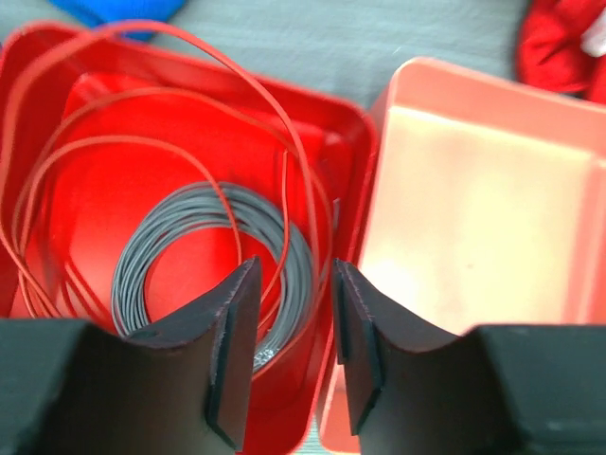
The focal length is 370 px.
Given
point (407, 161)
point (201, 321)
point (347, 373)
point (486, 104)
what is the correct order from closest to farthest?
point (201, 321)
point (347, 373)
point (486, 104)
point (407, 161)

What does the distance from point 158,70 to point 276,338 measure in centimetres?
17.0

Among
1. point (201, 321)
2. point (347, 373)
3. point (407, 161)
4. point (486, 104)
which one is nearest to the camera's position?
point (201, 321)

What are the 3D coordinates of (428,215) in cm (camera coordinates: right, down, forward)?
(8.2, -0.8, 24.5)

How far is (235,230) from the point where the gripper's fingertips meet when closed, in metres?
0.090

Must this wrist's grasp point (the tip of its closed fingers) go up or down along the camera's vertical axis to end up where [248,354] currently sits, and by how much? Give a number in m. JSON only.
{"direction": "down", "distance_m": 0.021}

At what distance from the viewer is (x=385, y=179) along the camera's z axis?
0.794ft

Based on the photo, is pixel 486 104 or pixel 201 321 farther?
pixel 486 104

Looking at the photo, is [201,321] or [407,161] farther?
[407,161]

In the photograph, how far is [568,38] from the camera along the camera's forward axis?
23.9cm

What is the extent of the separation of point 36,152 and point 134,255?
7.9 cm

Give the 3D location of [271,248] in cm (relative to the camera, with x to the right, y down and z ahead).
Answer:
(-2.1, 1.4, 23.2)

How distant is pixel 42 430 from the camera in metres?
0.032

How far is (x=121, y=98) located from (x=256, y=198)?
10.4cm

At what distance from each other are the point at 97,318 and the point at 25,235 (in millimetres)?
63

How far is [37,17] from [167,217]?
14.8 centimetres

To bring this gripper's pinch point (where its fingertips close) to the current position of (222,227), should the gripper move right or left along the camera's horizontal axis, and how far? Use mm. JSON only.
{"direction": "left", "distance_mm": 49}

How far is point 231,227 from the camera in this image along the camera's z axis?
0.232 metres

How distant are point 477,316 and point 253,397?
157 millimetres

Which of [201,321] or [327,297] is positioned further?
[327,297]

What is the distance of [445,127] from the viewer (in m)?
0.247

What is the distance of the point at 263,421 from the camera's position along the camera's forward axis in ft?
0.689

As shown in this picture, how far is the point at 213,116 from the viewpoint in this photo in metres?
0.234

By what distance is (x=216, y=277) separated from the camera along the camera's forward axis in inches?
9.16

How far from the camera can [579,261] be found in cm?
25.5

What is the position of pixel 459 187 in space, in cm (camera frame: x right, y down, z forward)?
(10.4, -2.7, 24.7)

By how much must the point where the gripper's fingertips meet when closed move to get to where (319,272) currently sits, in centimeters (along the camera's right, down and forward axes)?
(1.2, 1.0, 8.3)
